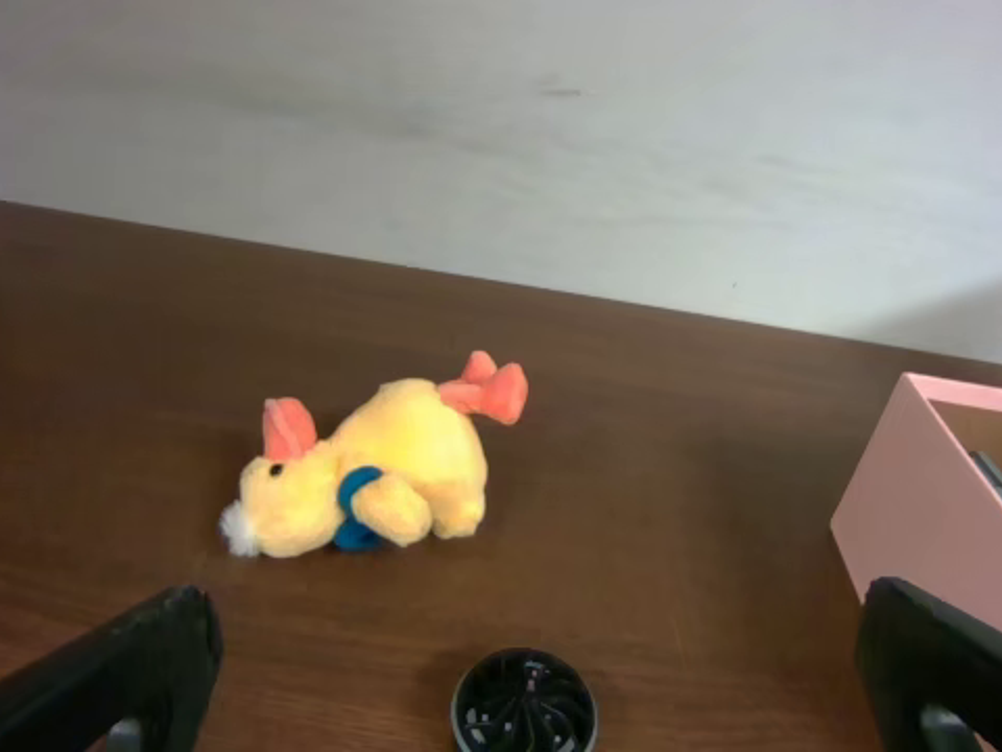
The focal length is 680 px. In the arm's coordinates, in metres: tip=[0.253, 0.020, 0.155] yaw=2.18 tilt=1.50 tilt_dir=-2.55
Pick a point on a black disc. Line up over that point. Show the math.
Black disc: at (525, 709)
Where the gripper would land: below the picture
Gap right in the picture ≈ 0.015 m
Gap up in the picture ≈ 0.077 m
Picture right, in the arm's axes = (cos(yaw), sin(yaw)) = (cos(2.18), sin(2.18)) = (-0.572, 0.820)
Picture up, in the arm's axes = (-sin(yaw), cos(yaw)) = (-0.820, -0.572)
Move = gap right · picture right + gap up · picture up = 0.015 · (-0.572, 0.820) + 0.077 · (-0.820, -0.572) = (-0.072, -0.032) m
New position = tip + move = (0.253, 0.020) + (-0.072, -0.032) = (0.181, -0.012) m
Length of the move = √((-0.072)² + (-0.032)²) = 0.079 m
Already lined up (within 0.02 m)? 0.079 ≥ 0.02, so no
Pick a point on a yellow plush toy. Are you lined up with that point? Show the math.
Yellow plush toy: at (358, 489)
Where the gripper would land: below the picture
Gap right in the picture ≈ -0.062 m
Gap up in the picture ≈ 0.163 m
Picture right, in the arm's axes = (cos(yaw), sin(yaw)) = (cos(2.18), sin(2.18)) = (-0.572, 0.820)
Picture up, in the arm's axes = (-sin(yaw), cos(yaw)) = (-0.820, -0.572)
Move = gap right · picture right + gap up · picture up = -0.062 · (-0.572, 0.820) + 0.163 · (-0.820, -0.572) = (-0.098, -0.144) m
New position = tip + move = (0.253, 0.020) + (-0.098, -0.144) = (0.155, -0.124) m
Length of the move = √((-0.098)² + (-0.144)²) = 0.174 m
Lined up (within 0.02 m)? 0.174 ≥ 0.02, so no
